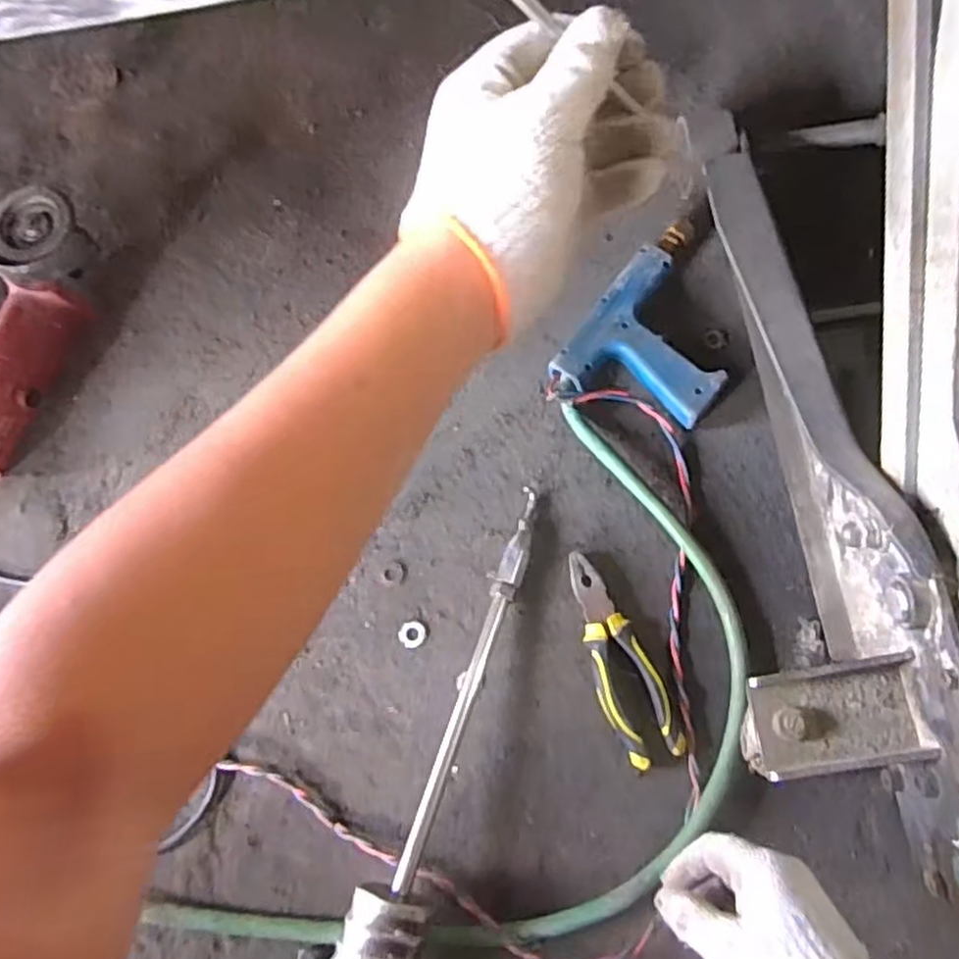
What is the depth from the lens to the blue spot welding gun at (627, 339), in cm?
73.4
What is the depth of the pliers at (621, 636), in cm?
65.4
